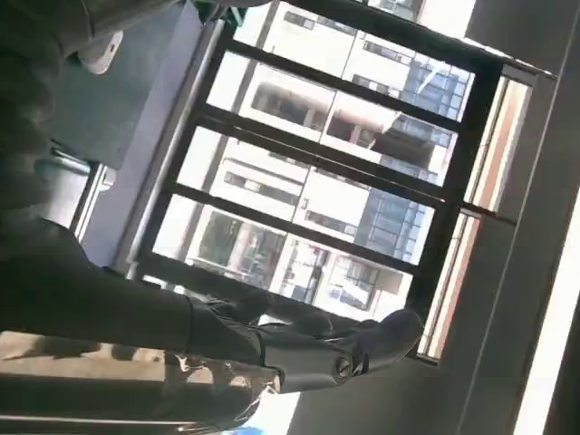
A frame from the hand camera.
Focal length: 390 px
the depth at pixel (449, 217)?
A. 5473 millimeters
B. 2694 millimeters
B.
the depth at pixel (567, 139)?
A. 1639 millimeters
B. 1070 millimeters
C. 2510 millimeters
C.
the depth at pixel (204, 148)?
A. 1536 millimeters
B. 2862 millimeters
B.
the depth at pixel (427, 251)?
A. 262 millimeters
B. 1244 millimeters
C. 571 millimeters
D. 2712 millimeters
D.
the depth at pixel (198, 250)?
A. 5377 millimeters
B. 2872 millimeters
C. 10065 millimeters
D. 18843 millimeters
B.
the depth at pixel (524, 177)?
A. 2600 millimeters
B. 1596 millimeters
A.
